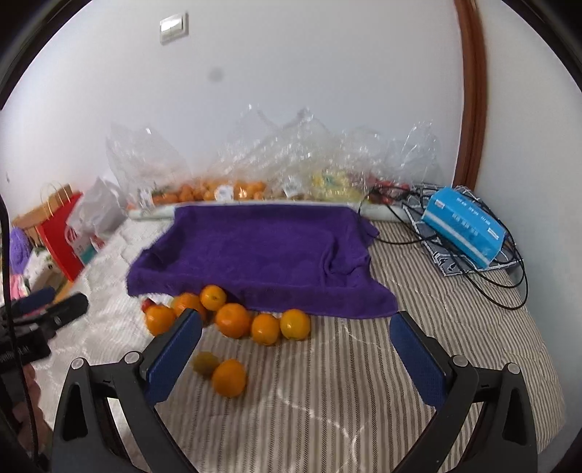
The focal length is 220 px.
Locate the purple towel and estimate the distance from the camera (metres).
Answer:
(254,250), 0.364 metres

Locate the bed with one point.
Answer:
[363, 381]

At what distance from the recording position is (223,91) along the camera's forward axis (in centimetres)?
43.6

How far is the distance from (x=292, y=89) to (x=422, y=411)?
2.045 ft

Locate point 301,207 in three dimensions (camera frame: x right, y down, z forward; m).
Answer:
(0.011, -0.075, 0.414)

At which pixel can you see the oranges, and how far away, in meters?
(232, 320), 0.231 meters

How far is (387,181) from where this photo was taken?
438 millimetres

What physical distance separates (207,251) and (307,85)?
43.3cm

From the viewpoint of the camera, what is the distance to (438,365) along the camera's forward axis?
0.062 meters

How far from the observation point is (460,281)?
28.6 centimetres

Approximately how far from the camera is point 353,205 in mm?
402

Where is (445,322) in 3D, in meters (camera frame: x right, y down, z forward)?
(0.197, 0.099, 0.234)

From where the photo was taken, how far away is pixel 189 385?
18.8cm

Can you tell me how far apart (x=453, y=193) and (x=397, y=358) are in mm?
311

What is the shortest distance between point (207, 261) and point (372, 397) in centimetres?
30.6

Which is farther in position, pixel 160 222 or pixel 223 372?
pixel 160 222

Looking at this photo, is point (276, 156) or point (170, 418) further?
point (276, 156)

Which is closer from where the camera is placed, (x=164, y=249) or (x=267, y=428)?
(x=267, y=428)

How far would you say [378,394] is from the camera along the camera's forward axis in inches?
7.02

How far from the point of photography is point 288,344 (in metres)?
0.235
